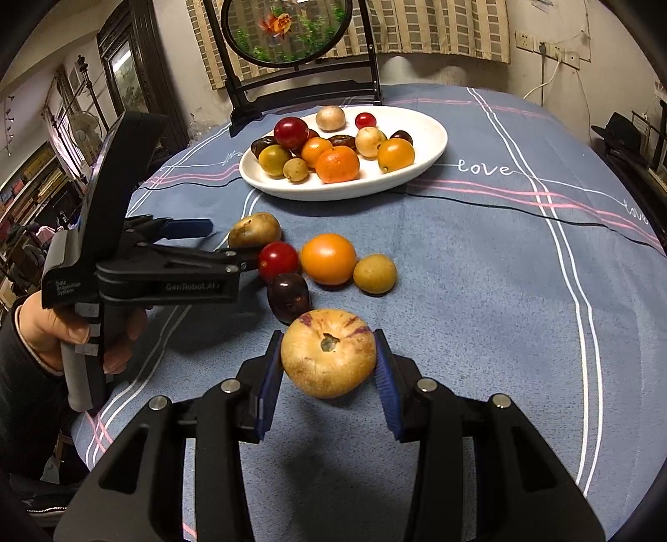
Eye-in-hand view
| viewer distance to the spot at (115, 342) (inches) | 4.6 |
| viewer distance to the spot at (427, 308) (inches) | 5.9 |
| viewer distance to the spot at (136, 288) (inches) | 3.9 |
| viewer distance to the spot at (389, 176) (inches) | 7.7 |
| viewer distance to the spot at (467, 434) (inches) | 2.4 |
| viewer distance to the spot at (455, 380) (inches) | 4.7 |
